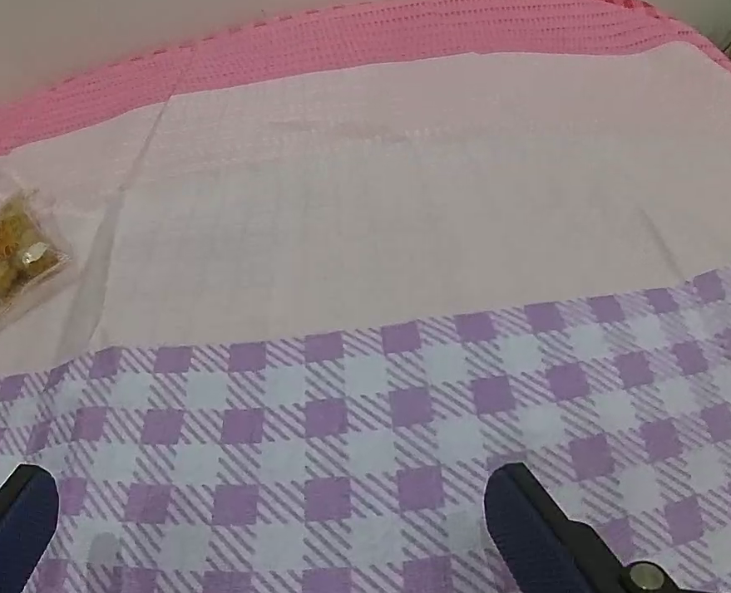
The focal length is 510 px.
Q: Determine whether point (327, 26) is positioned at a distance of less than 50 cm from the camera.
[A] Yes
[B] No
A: A
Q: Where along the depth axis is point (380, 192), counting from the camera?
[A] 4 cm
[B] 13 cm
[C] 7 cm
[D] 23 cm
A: D
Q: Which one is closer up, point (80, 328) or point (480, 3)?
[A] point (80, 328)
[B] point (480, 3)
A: A
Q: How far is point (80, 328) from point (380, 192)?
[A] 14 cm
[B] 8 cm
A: A
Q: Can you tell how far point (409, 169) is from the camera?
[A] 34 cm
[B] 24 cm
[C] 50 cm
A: B
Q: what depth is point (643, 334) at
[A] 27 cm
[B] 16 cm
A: B
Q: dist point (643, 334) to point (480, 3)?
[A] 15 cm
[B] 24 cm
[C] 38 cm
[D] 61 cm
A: C
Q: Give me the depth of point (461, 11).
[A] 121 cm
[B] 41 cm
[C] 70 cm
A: B
